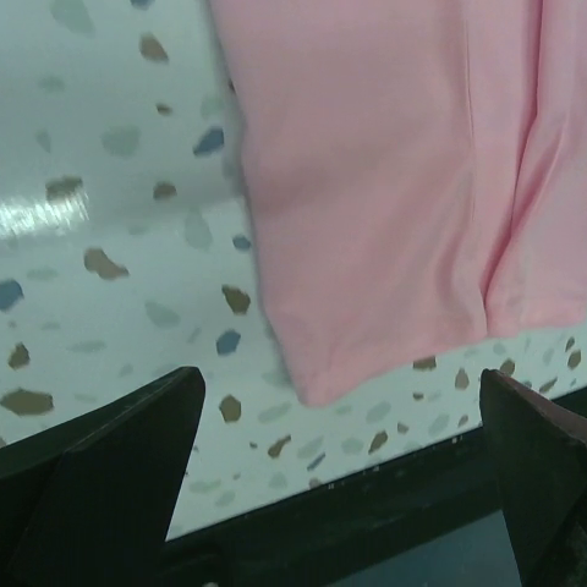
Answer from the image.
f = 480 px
Query: Is the pink cloth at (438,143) rightward of where the gripper currently is?
1) Yes
2) No
Result: 1) Yes
Query: I need the approach-axis distance from the fingertips to the pink cloth.
1) 14.7 cm
2) 56.8 cm
3) 28.9 cm
4) 7.5 cm
Result: 1) 14.7 cm
